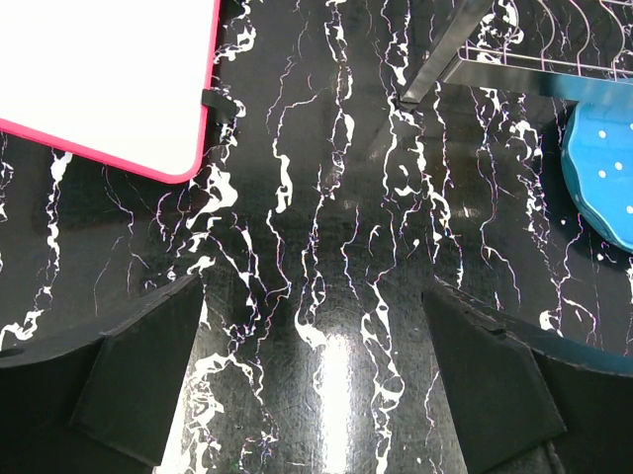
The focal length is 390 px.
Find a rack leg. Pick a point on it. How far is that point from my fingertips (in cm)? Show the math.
Where the fingertips would meet: pixel (312, 290), depth: about 14.9 cm
Rack leg: pixel (445, 49), depth: about 29.2 cm
Ahead = object depth - fingertip depth = 29.2 - 14.9 = 14.3 cm
Right of the fingertips: about 9.9 cm
Down from the fingertips: about -16.5 cm
Distance = sqrt(ahead^2 + right^2 + down^2) = sqrt(14.3^2 + 9.9^2 + (-16.5)^2) = 24.0 cm
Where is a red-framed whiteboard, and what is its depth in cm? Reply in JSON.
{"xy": [99, 69], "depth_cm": 24.8}
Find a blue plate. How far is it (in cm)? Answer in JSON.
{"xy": [603, 168], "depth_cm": 38.0}
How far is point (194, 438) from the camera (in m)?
0.277
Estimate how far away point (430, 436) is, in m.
0.305
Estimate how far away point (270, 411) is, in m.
0.289
